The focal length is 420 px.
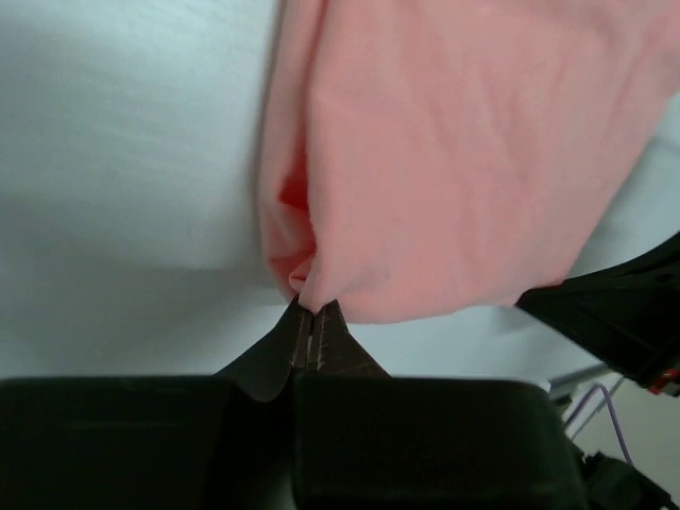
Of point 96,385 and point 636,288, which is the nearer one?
point 96,385

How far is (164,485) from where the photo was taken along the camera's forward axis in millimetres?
30

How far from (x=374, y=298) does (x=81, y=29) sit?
0.149 meters

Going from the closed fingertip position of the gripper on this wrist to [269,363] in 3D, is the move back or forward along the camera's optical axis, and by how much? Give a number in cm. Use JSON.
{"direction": "back", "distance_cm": 6.3}

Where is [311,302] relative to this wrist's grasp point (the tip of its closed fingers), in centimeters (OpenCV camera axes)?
(-0.1, -0.3, -1.8)

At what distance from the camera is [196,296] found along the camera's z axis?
0.158 metres

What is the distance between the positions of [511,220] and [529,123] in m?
0.056

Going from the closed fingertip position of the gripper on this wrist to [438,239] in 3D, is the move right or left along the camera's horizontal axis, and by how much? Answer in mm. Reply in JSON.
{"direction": "right", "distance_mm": 60}

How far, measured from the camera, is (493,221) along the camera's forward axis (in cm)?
22.9

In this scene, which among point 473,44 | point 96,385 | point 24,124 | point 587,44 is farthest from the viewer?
point 587,44

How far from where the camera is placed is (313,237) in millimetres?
162

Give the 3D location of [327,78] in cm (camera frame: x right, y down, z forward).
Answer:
(-0.1, -5.9, 13.5)

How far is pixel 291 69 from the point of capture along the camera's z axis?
5.11 inches

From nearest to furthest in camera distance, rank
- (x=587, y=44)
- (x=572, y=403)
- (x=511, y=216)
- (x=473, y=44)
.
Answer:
1. (x=473, y=44)
2. (x=587, y=44)
3. (x=511, y=216)
4. (x=572, y=403)

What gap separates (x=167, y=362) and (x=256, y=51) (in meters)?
0.121

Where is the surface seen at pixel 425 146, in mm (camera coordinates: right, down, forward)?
(39, -48, 176)

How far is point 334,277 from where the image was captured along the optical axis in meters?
0.157

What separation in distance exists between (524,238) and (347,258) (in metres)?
0.135

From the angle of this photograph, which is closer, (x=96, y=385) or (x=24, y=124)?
(x=96, y=385)

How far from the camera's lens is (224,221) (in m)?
0.148

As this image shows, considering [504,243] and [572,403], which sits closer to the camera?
[504,243]

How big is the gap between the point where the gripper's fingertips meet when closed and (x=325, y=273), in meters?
0.012

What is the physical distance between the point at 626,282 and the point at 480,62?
0.183 m

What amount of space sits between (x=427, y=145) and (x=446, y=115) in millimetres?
14

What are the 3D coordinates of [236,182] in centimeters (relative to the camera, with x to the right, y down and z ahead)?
(-3.2, -2.6, 14.2)

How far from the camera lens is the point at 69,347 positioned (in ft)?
0.463

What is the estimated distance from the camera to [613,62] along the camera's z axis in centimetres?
21.2
